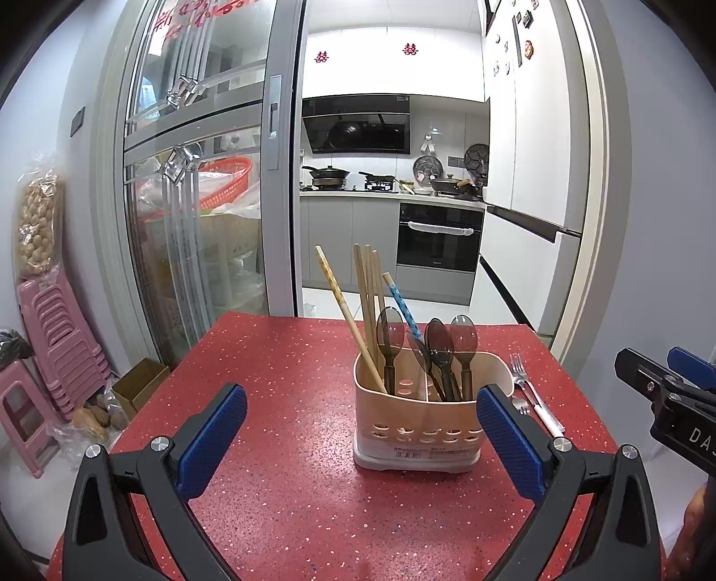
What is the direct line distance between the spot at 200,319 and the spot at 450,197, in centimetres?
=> 172.2 centimetres
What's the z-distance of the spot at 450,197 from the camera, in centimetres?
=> 177.2 centimetres
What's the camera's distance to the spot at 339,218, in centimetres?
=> 195.8 centimetres
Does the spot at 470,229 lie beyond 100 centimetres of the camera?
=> yep
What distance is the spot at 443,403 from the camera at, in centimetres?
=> 22.0 centimetres
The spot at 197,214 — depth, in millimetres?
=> 624 millimetres
